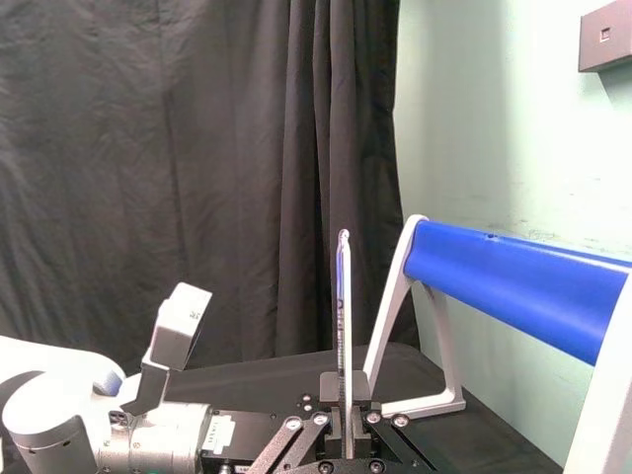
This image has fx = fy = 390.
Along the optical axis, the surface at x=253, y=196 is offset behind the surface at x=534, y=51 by 37 cm.
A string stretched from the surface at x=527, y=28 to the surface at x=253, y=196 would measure 75 cm.
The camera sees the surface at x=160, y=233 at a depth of 118 cm.
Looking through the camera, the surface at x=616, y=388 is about 22 cm away.
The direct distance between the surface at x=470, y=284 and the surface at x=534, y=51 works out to 62 cm.
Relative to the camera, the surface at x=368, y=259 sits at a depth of 95 cm.
